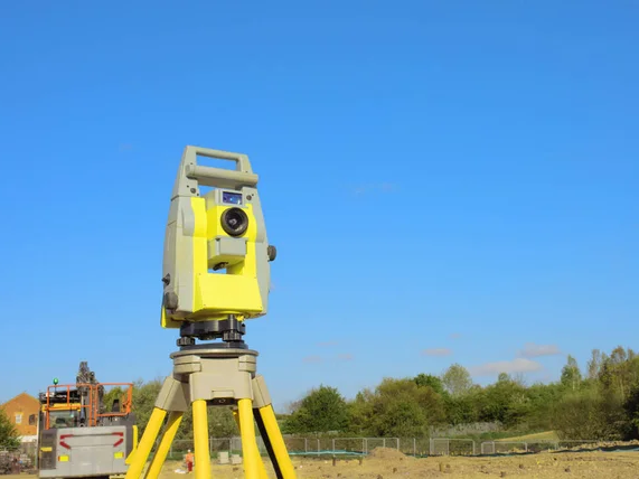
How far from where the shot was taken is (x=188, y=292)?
318 inches

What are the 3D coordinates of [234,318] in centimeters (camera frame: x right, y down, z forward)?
(-91, 85, 829)

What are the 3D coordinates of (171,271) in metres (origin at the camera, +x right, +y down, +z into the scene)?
(-1.56, 0.34, 8.16)

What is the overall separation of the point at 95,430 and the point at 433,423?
162 feet

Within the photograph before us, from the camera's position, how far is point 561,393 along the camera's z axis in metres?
78.2

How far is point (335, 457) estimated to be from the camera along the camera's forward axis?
33941mm

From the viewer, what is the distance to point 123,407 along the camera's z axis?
21.3 metres

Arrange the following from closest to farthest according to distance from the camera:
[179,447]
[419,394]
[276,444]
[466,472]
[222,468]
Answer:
[276,444] → [466,472] → [222,468] → [179,447] → [419,394]

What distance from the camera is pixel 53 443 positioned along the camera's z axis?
62.4 ft

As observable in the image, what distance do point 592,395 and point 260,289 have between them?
4758 centimetres

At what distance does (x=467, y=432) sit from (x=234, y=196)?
52366 mm

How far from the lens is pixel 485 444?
36978 millimetres

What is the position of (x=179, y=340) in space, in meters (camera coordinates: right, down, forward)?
(-1.52, 1.10, 8.39)

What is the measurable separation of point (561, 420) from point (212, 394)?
46735 millimetres

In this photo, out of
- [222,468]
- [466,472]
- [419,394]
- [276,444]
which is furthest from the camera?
[419,394]

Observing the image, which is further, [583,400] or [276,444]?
[583,400]

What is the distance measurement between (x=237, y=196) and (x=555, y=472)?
47.6ft

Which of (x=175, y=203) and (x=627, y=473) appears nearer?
(x=175, y=203)

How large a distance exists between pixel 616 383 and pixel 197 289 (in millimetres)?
55421

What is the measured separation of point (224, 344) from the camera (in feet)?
27.0

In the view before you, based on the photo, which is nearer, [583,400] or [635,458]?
[635,458]

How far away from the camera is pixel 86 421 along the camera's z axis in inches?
821

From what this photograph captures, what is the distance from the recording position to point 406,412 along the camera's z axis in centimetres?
5619
